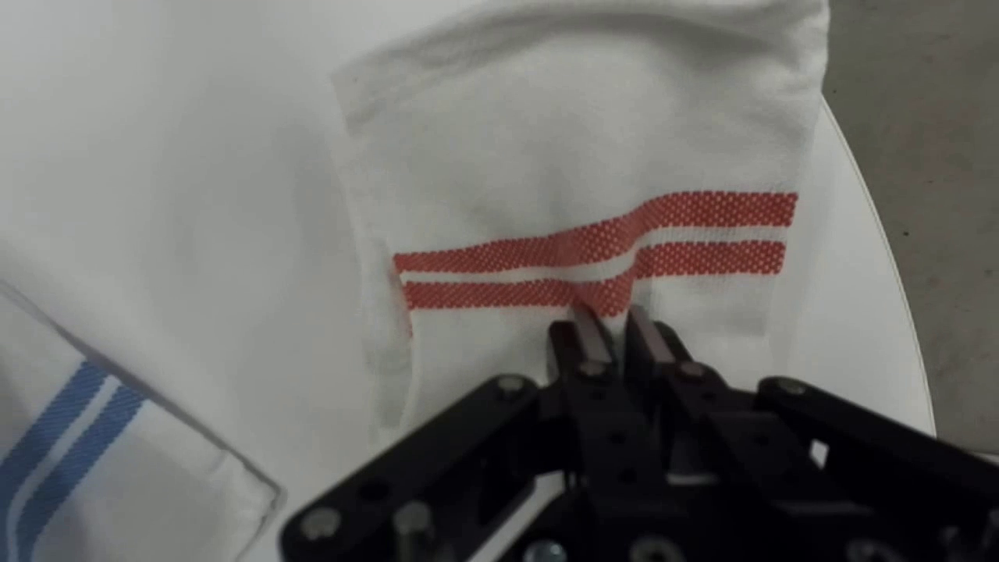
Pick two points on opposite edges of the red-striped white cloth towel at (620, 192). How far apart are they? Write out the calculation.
Actual size ≈ 14.0 cm
Edge pixels: (354, 226), (799, 170)
Size in pixels = √((799 − 354)² + (226 − 170)²) = 449 px
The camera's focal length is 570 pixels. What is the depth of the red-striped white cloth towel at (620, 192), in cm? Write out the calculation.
Depth = focal length × actual size ÷ size in pixels = 570 × 14.0 ÷ 449 = 17.8 cm
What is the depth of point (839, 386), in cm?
24.4
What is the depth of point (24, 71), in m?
0.198
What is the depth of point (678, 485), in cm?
9.6
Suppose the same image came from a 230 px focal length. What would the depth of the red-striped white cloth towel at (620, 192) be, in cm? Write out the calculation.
Depth = focal length × actual size ÷ size in pixels = 230 × 14.0 ÷ 449 = 7.2 cm
